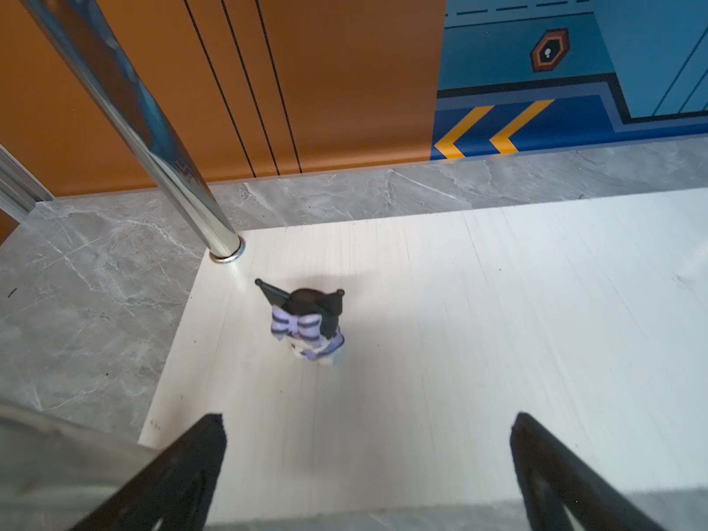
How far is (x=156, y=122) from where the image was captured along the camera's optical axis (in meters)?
0.186

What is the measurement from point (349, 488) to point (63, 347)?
1.044 feet

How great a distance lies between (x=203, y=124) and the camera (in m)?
0.413

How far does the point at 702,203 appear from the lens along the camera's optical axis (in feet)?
0.796

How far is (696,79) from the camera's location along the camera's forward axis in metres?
0.376

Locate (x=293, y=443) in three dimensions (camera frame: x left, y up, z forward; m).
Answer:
(0.034, -0.096, 0.175)

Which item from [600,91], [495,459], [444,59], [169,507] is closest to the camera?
[169,507]

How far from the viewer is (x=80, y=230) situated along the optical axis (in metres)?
0.407

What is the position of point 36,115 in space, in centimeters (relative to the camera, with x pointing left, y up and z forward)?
(40.6, 18.0, 39.9)

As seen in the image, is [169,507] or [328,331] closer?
[169,507]

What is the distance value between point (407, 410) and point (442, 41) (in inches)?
14.71

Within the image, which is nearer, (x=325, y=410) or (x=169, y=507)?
(x=169, y=507)

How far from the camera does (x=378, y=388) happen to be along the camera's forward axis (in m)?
0.187

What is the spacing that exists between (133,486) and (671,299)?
0.982ft

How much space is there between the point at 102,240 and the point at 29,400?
183 millimetres

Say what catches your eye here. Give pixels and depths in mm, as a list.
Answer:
- horned figurine (307, 322): 160 mm

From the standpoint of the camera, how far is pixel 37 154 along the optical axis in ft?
1.450

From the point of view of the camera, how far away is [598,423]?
162 mm
